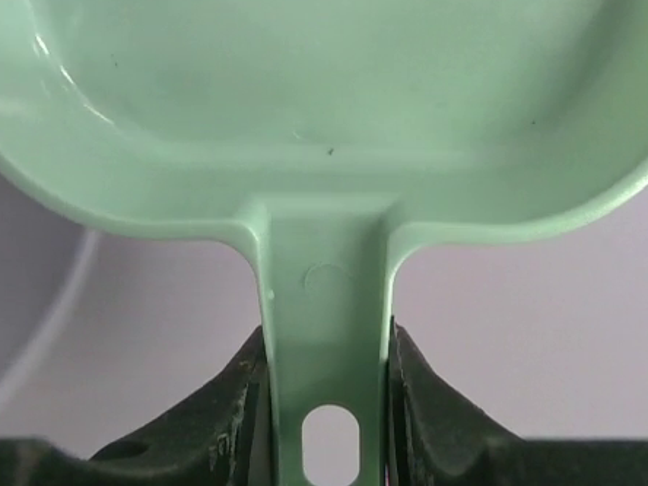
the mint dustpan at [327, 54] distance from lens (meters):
0.12
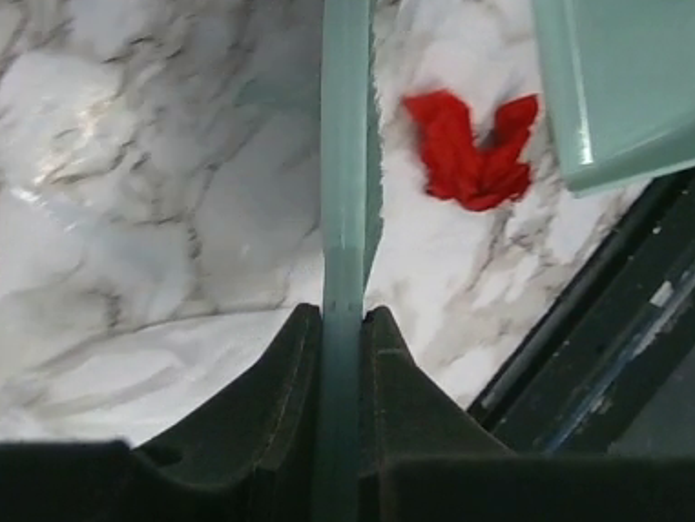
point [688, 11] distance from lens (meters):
0.29
